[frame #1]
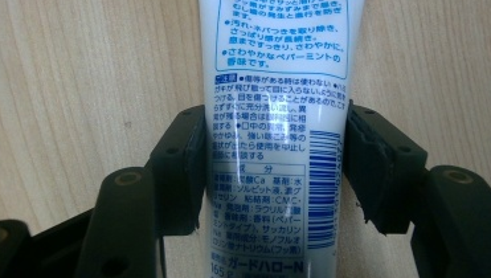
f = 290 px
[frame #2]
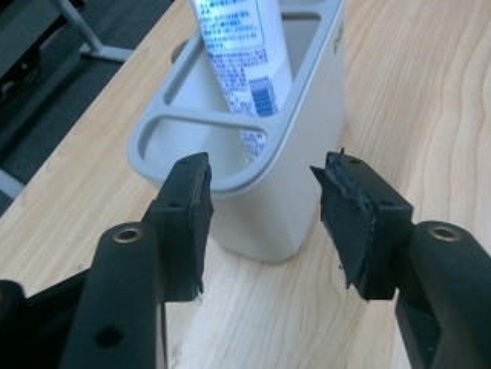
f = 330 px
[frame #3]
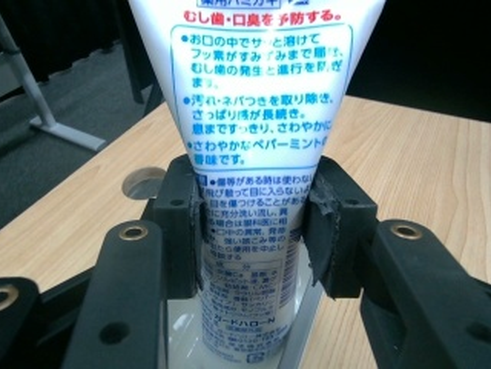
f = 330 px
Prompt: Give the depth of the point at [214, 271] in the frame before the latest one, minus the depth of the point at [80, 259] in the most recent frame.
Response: -0.036 m

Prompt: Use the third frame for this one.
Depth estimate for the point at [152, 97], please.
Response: 1.341 m

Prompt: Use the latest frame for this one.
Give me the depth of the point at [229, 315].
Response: 0.108 m

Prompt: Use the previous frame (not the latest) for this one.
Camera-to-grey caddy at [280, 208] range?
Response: 0.171 m

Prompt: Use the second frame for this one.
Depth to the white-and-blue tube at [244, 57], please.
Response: 0.170 m

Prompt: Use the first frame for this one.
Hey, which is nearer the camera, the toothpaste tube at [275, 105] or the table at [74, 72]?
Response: the toothpaste tube

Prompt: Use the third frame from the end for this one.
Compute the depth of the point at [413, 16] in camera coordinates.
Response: 0.105 m

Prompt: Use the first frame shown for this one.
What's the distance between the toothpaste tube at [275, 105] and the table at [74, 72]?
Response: 0.086 m

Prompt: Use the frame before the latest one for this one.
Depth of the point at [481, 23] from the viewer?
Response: 0.280 m

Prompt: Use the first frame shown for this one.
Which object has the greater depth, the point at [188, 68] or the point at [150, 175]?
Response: the point at [188, 68]

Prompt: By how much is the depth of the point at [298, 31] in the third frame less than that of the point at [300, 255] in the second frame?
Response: 0.150 m

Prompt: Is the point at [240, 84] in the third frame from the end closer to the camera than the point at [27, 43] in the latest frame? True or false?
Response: true

